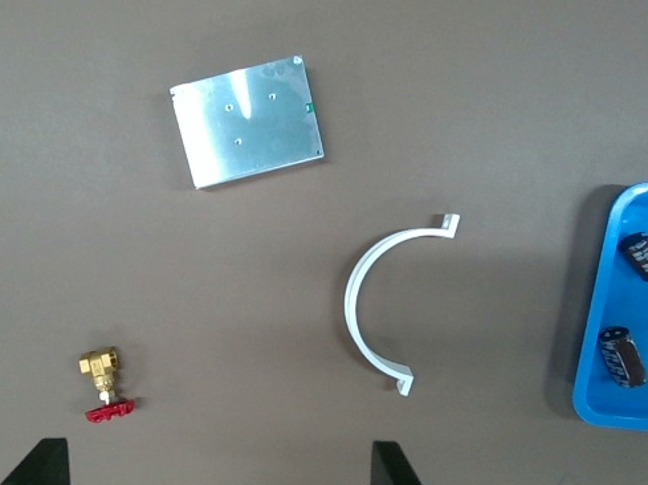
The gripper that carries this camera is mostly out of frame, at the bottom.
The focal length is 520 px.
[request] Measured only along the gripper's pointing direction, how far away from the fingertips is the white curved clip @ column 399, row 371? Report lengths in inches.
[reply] Approx. 14.9 inches
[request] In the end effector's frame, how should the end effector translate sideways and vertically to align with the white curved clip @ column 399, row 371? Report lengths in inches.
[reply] Right by 6.6 inches, down by 2.9 inches
